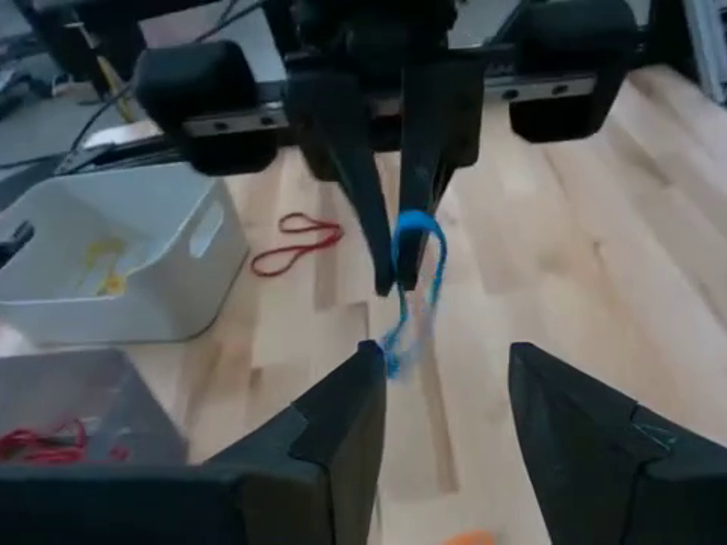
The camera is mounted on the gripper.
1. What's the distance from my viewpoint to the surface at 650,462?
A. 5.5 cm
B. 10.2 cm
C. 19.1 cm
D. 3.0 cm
A
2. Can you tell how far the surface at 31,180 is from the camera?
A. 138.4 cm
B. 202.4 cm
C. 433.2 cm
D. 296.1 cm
D
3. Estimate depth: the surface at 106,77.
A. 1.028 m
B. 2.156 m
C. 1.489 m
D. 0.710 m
A
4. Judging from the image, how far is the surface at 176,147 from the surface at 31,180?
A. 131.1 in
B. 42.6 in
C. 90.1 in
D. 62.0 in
A
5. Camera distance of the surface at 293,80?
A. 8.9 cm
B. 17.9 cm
B
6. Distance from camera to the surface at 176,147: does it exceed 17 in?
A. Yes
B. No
B
